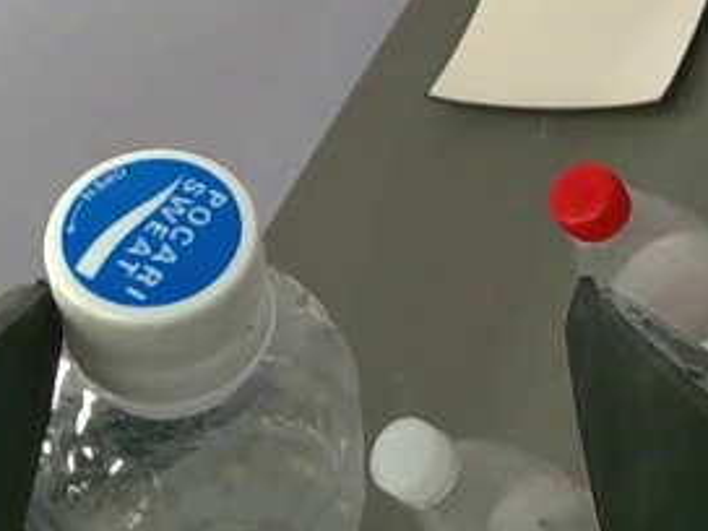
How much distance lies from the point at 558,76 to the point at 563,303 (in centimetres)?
18.6

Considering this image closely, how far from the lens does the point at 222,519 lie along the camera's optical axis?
0.565ft

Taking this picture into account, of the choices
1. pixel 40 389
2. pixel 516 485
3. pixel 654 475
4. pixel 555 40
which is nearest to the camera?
pixel 654 475

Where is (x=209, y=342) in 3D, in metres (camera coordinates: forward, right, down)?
(0.138, -0.019, 0.010)

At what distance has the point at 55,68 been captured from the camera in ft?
2.669

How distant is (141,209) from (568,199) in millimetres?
317

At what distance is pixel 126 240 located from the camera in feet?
0.444

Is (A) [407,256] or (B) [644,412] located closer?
(B) [644,412]

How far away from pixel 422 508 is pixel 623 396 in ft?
1.081

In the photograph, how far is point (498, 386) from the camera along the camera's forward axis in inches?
27.38

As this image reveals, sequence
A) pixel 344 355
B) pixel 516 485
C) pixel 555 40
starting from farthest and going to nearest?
pixel 555 40 → pixel 516 485 → pixel 344 355

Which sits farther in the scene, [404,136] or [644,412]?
[404,136]

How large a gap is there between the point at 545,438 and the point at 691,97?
255 millimetres

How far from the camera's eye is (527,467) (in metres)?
0.469

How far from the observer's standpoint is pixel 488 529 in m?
0.450

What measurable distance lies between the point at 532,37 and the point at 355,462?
2.191ft

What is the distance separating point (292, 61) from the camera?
0.951 m

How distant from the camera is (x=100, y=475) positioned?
0.168 metres

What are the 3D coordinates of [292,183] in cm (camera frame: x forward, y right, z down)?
(93.2, -5.6, -7.6)

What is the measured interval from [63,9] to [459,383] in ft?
1.404

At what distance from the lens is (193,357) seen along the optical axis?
0.457ft

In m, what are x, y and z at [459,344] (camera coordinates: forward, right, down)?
(0.732, 0.074, 0.055)

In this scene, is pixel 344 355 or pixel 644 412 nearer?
pixel 644 412
